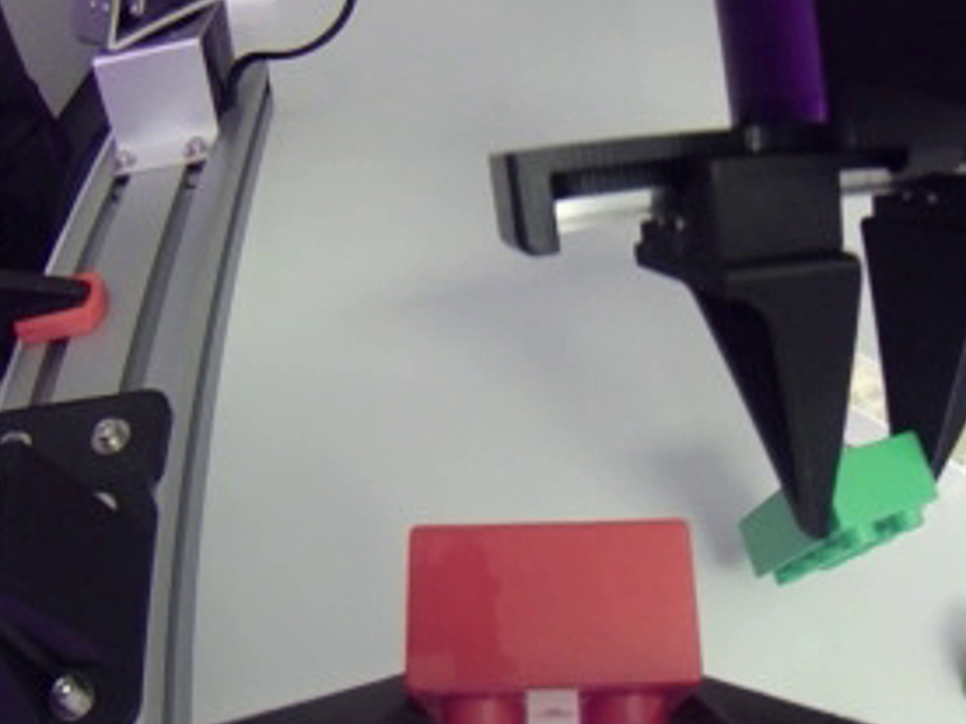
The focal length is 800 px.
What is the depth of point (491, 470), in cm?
29.0
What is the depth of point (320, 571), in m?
0.261
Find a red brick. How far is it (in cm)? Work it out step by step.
Position in the image: (551, 631)
Opposite edges: (406, 645), (697, 635)
Size in pixels = sqrt((697 - 406)^2 + (645 - 635)^2) = 291 px
True size ≈ 3.3 cm
Depth = focal length * true size / size in pixels = 800 * 3.3 / 291 = 9.1 cm
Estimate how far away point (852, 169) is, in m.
0.149
